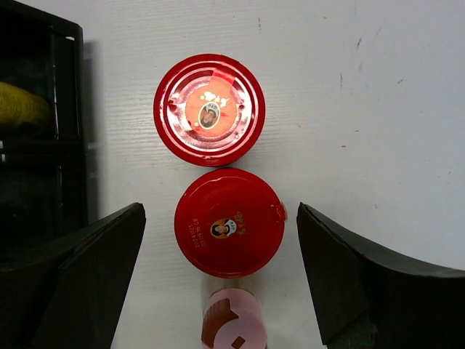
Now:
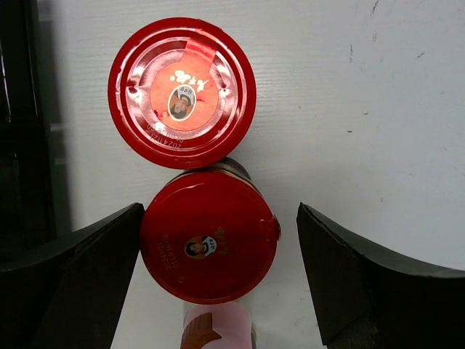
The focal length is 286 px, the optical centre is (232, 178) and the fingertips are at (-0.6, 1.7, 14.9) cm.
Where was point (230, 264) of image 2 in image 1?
[247, 242]
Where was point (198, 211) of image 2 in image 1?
[221, 199]
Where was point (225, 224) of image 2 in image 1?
[243, 209]
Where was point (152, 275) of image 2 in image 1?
[184, 254]
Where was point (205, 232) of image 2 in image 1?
[227, 216]
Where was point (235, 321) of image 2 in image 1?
[249, 304]
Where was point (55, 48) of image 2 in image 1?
[93, 80]
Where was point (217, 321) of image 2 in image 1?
[234, 304]
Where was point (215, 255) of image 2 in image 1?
[235, 235]
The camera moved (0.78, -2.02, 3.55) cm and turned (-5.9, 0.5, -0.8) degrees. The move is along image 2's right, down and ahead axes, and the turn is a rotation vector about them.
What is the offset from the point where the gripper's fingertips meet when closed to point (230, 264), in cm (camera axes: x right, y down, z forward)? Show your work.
In image 1: (247, 242)
Lens distortion: small
With the camera's turn undone = (247, 242) rotated by (5.9, -0.5, 0.8) degrees = (244, 212)
Shift in y = 212 − 264 = -52 px
Pixels from centre = 212 − 178 = 34 px
Depth = (focal length × move down − pixels from centre × move ahead) / shift = (286 × (-2.02) − 34 × 3.55) / (-52) = (-577.72 − 120.7) / (-52) = -698.42 / (-52) = 13.4 cm
Right of the camera = (x − centre x) × depth / focal length = (230 − 232) × 13.4 / 286 = -0.1 cm
Down from the camera = (y − centre y) × depth / focal length = (264 − 178) × 13.4 / 286 = 4.0 cm
From the fingertips = (right, down, depth) − fingertips = (-0.1, 4.0, 13.4) − (-0.6, 1.7, 14.9) = (0.5, 2.3, -1.5) cm
Between the fingers? maybe
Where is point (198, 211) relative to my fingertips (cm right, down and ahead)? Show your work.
In image 1: (221, 199)
Lens distortion: small
With the camera's turn undone = (221, 199) rotated by (5.9, -0.5, 0.8) degrees = (218, 169)
Shift in y = 169 − 211 = -42 px
Pixels from centre = 169 − 178 = -9 px
Depth = (focal length × move down − pixels from centre × move ahead) / shift = (286 × (-2.02) − (-9) × 3.55) / (-42) = (-577.72 − (-31.95)) / (-42) = -545.77 / (-42) = 13.0 cm
Right of the camera = (x − centre x) × depth / focal length = (198 − 232) × 13.0 / 286 = -1.5 cm
Down from the camera = (y − centre y) × depth / focal length = (211 − 178) × 13.0 / 286 = 1.5 cm
From the fingertips = (right, down, depth) − fingertips = (-1.5, 1.5, 13.0) − (-0.6, 1.7, 14.9) = (-0.9, -0.2, -1.9) cm
Between the fingers? maybe
